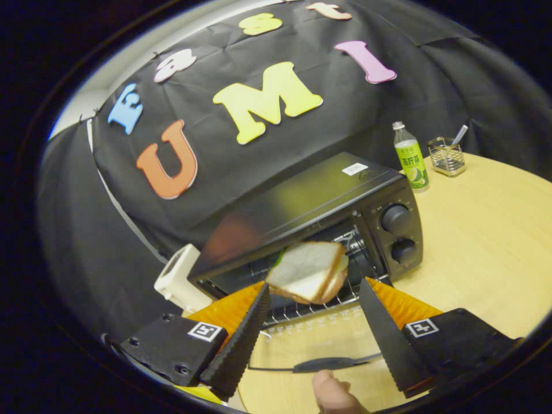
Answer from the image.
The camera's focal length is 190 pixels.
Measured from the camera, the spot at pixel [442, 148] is 317 millimetres away.
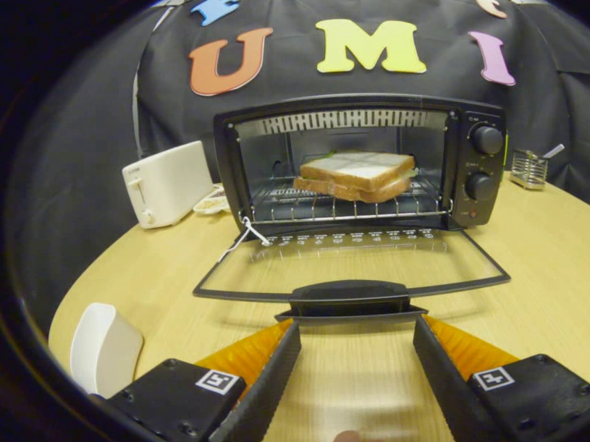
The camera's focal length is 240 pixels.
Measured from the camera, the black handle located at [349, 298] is 139 millimetres away.
